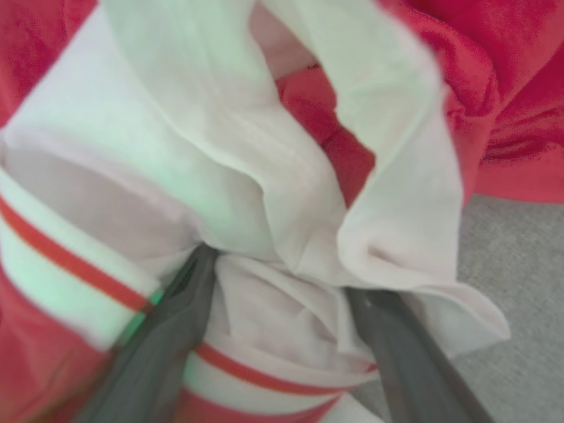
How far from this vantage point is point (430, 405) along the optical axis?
0.192 ft

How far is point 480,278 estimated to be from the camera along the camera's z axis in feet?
0.366

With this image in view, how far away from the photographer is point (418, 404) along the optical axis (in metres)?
0.059

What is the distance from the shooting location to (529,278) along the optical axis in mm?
110

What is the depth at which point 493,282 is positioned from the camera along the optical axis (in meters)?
0.111

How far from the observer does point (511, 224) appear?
113 millimetres

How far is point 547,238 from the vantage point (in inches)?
4.38

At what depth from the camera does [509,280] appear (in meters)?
0.111

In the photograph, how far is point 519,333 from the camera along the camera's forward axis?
10.9 centimetres
